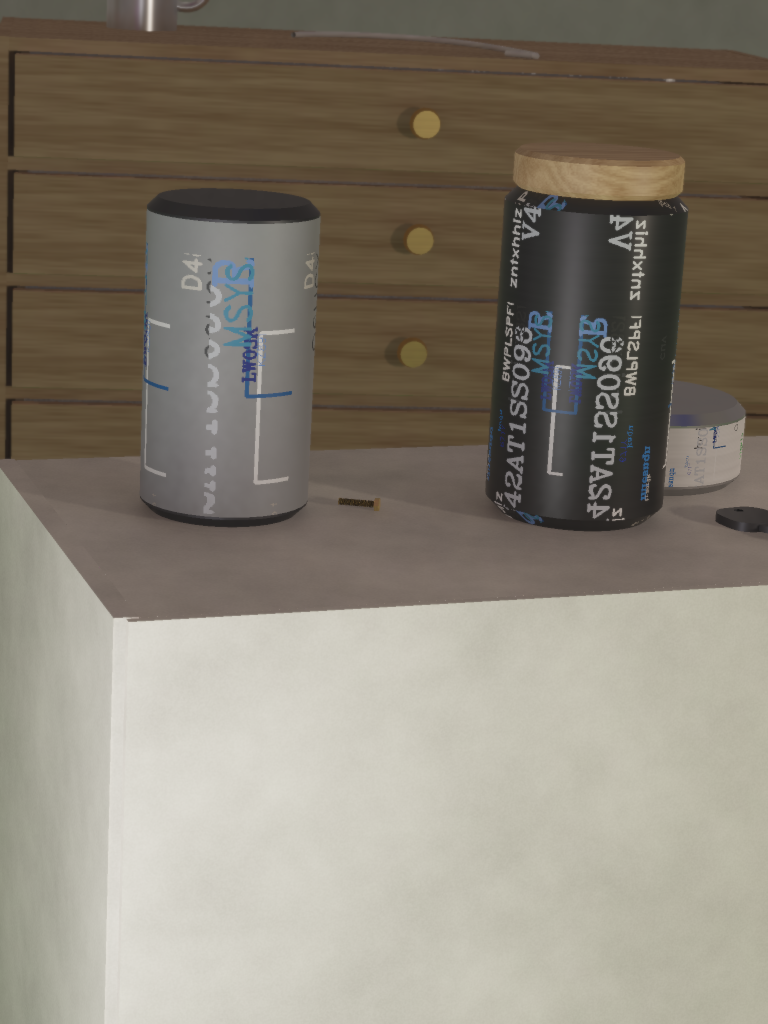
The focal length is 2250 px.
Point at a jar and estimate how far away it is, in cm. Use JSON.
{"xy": [586, 335], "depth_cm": 85.7}
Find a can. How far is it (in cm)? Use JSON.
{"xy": [228, 355], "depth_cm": 84.0}
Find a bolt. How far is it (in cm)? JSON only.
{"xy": [361, 503], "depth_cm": 89.7}
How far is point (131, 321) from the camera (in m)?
2.017
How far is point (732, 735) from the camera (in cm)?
83.7
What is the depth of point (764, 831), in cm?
85.3
